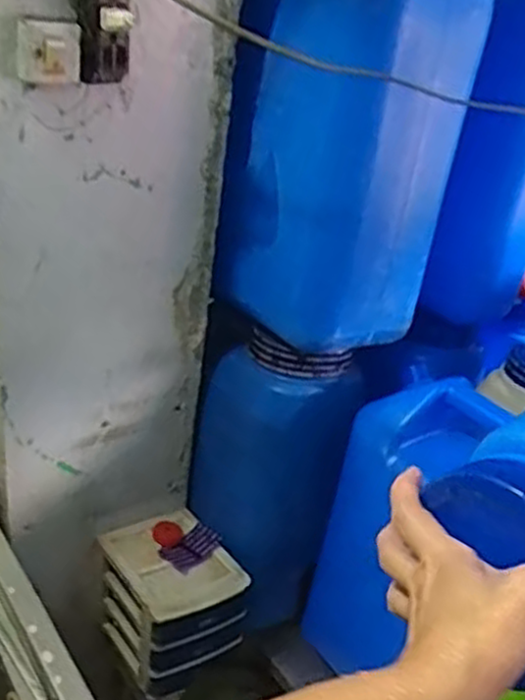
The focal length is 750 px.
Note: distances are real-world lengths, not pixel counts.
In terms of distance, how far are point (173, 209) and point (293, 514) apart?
0.403 metres

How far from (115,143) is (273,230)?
18.9cm

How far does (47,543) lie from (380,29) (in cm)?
66.6

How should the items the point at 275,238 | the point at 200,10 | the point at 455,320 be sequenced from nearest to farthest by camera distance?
the point at 200,10 < the point at 275,238 < the point at 455,320

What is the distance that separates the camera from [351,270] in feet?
2.613

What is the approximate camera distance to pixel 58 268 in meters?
0.759

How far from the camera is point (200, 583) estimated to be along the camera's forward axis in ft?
2.942

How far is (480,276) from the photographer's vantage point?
940 mm

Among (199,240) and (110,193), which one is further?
(199,240)

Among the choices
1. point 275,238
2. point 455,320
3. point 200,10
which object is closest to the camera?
point 200,10

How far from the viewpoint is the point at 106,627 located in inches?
38.20

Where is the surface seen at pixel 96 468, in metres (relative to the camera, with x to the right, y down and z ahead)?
(-0.204, 0.146, 0.898)

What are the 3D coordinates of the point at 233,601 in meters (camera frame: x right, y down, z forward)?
(-0.036, 0.314, 0.904)

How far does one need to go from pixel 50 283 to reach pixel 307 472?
38.5 cm

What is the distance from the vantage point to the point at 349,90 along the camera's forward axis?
0.750 metres

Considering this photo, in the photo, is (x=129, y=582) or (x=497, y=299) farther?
(x=497, y=299)

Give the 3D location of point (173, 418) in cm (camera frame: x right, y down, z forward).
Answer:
(-11.4, 8.8, 94.3)

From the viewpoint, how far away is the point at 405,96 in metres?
0.748

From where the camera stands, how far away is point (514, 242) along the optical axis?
3.122ft

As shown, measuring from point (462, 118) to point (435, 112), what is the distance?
47 millimetres

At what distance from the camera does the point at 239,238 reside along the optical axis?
2.821ft

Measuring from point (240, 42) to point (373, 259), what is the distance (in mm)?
251
